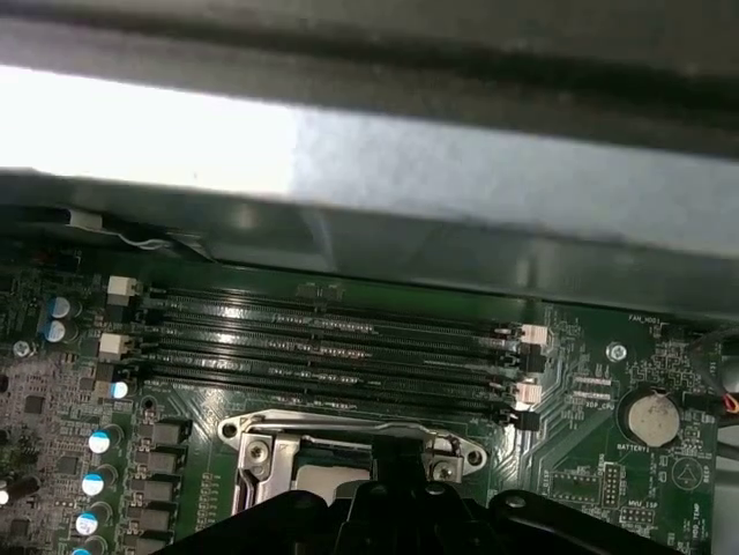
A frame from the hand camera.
So how far away from us is point (536,454) in this picture in cm? Tell me briefly. 17.6 centimeters from the camera.
If I'm looking through this camera, how far away is point (565,66) in cm? Tell me briefly. About 3.1 centimeters from the camera.
From point (127,525), how far is point (565,66) in cm? Tell me briefly. About 20.2 centimeters, straight-line.
Estimate the real-world distance between point (536,454) and point (687,444). Give it in cm. Tell me briefly. 6.1 centimeters or so.
How much distance lies between point (54,313) and point (713,520), point to point in cm? Tell me briefly. Approximately 27.5 centimeters.
distance camera point (713,520)
Give it in cm. Tell me briefly. Maybe 19.0 centimeters.
Tell me how far into the scene point (127,525) sits, measured from the camera. Give it in cm. Tell me briefly. Point (127,525) sits about 16.9 centimeters away.
Is point (54,313) less than 7 centimeters from the camera? No
